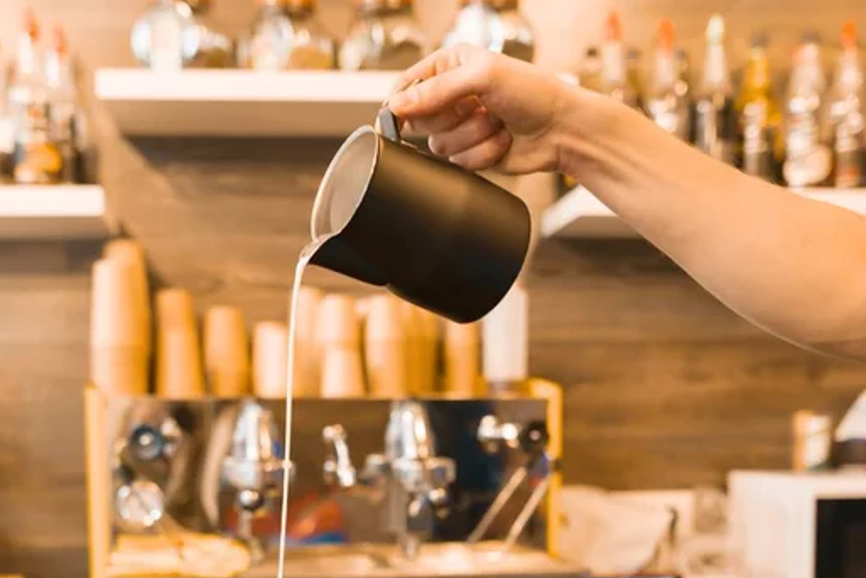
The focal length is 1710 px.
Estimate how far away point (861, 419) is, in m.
3.142
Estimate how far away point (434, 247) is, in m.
1.808
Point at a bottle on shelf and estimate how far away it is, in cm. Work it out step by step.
Location: (32, 114)
Edges: (27, 14), (37, 183)
Size in the image = sqrt((37 - 27)**2 + (183 - 14)**2) = 169 px
Real size ~ 27.9 cm
Depth = focal length * real size / size in the image = 1710 * 27.9 / 169 = 282.3 cm
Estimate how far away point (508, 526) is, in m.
2.810
